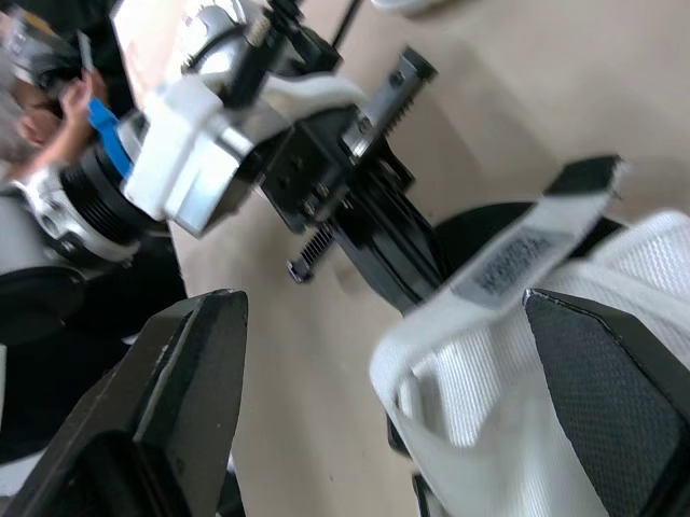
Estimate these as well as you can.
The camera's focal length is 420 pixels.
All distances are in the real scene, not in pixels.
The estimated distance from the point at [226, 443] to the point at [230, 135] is nine centimetres.
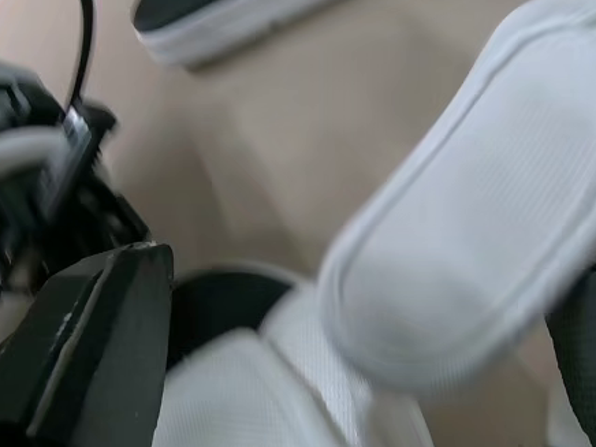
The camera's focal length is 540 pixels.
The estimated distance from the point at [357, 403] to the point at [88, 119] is thirteen centimetres.
